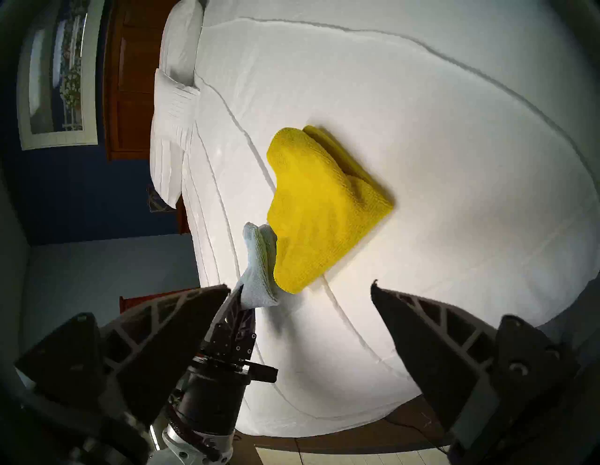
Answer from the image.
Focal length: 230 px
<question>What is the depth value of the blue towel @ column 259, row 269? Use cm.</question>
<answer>Its depth is about 27.7 cm.</answer>
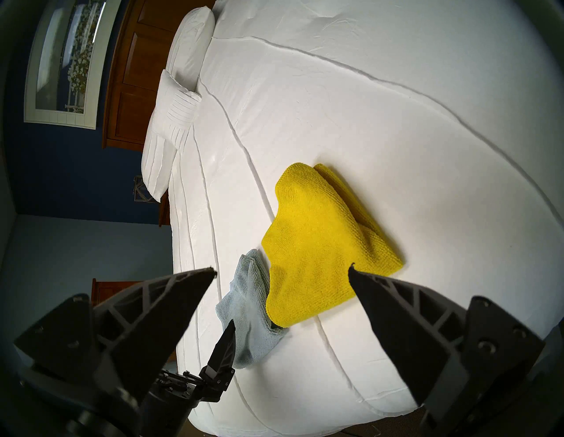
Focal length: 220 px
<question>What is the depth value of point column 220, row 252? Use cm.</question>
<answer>Its depth is about 50.9 cm.</answer>
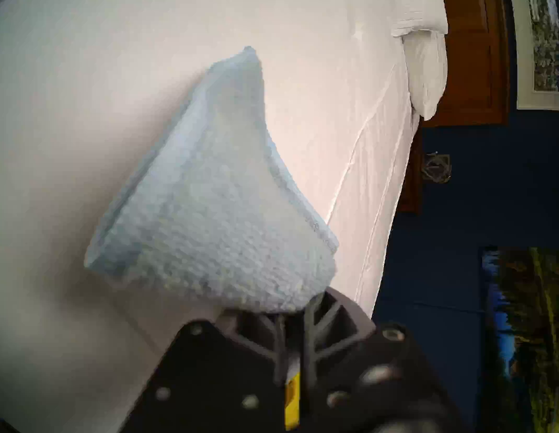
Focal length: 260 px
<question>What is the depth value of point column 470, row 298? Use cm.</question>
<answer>Its depth is about 119.1 cm.</answer>
